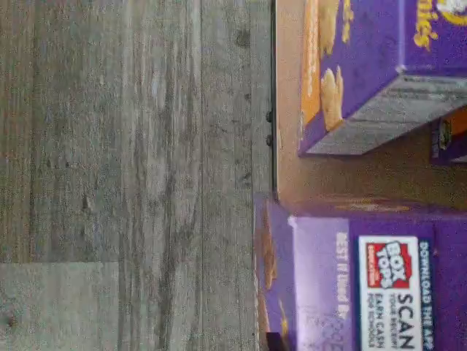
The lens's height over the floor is 415 mm.
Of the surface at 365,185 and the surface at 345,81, the surface at 345,81 is higher.
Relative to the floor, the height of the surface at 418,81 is 262 mm.
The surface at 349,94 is 215 mm above the floor.
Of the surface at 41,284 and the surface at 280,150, the surface at 280,150 is higher.
